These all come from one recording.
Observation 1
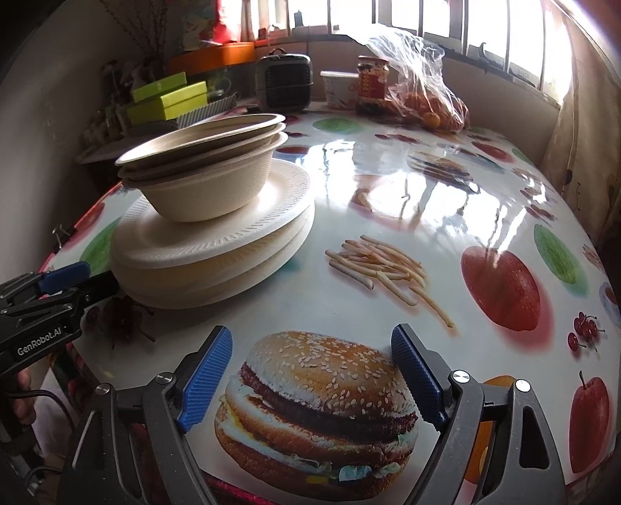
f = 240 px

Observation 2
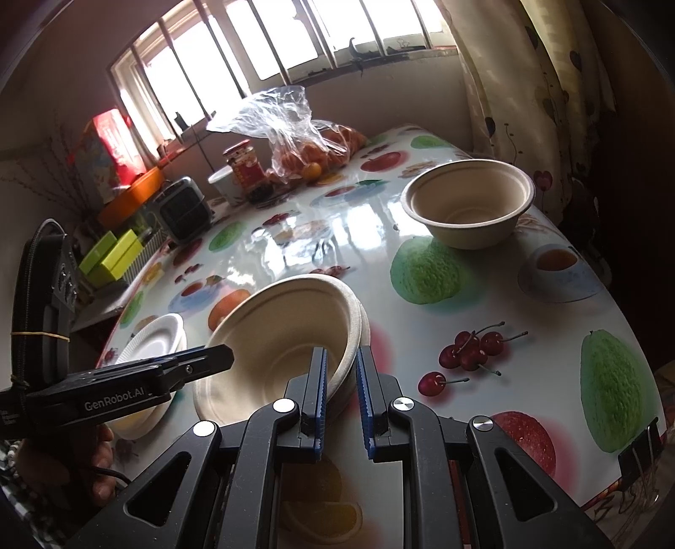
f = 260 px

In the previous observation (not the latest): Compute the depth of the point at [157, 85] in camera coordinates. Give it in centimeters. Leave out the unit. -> 37.5
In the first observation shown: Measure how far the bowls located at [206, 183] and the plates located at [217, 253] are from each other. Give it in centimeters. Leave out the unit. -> 4.0
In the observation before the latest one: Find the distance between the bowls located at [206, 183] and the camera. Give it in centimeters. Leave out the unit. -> 11.6
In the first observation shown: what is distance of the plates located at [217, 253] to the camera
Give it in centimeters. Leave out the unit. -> 11.3
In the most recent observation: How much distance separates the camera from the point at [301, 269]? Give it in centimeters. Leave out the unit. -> 29.4
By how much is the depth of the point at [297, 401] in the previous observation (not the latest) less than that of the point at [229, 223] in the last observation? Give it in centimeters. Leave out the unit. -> 39.8
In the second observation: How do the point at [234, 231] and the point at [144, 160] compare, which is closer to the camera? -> point at [234, 231]
